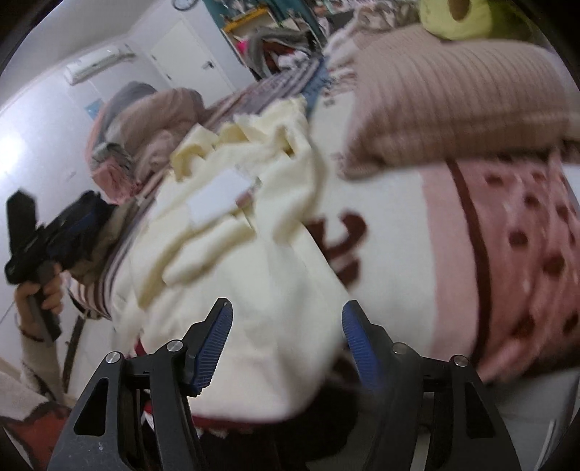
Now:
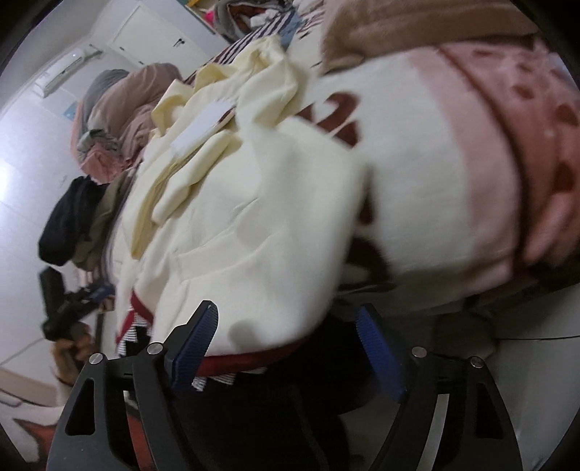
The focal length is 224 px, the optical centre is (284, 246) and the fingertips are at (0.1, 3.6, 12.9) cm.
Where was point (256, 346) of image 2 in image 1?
[249, 418]
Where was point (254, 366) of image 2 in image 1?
[245, 428]
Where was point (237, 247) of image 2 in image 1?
[244, 340]
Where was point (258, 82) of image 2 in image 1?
[279, 175]
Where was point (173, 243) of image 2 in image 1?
[182, 311]
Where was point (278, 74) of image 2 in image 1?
[300, 169]
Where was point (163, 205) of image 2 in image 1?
[176, 273]
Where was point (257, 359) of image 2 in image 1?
[249, 426]
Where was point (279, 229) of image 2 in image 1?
[282, 345]
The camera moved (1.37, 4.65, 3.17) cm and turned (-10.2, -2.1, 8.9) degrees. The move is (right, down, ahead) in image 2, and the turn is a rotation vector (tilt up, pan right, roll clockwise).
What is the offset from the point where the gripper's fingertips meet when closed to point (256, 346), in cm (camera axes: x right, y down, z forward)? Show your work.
Match in image 1: (249, 418)
Lens distortion: noticeable, but triangulation still works here
Corrected for the turn = (249, 418) rotated by (10.2, 2.1, -8.9) degrees = (282, 364)
Shift in x = 282 - 256 = 26 px
Pixels from centre = 282 - 284 = -2 px
Depth = (focal length * move right - pixels from centre * move ahead) / shift = (224 * 1.37 - (-2) * 3.17) / 26 = (306.88 - (-6.34)) / 26 = 313.22 / 26 = 12.0 cm
Right of the camera: about -1.6 cm
Down from the camera: about 5.8 cm
From the fingertips = (right, down, depth) - fingertips = (-1.6, 5.8, 12.0) - (0.1, 3.6, 12.9) = (-1.7, 2.2, -0.9) cm
Is that point where the fingertips would close? no
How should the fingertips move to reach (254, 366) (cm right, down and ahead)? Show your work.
Match in image 1: (245, 428)
Lens distortion: noticeable, but triangulation still works here
Corrected for the turn = (245, 428) rotated by (10.2, 2.1, -8.9) degrees = (280, 372)
Shift in x = 280 - 254 = 26 px
Pixels from centre = 280 - 284 = -4 px
Depth = (focal length * move right - pixels from centre * move ahead) / shift = (224 * 1.37 - (-4) * 3.17) / 26 = (306.88 - (-12.68)) / 26 = 319.56 / 26 = 12.3 cm
Right of the camera: about -1.9 cm
Down from the camera: about 7.4 cm
From the fingertips = (right, down, depth) - fingertips = (-1.9, 7.4, 12.3) - (0.1, 3.6, 12.9) = (-2.0, 3.8, -0.6) cm
Is that point where the fingertips would close? no
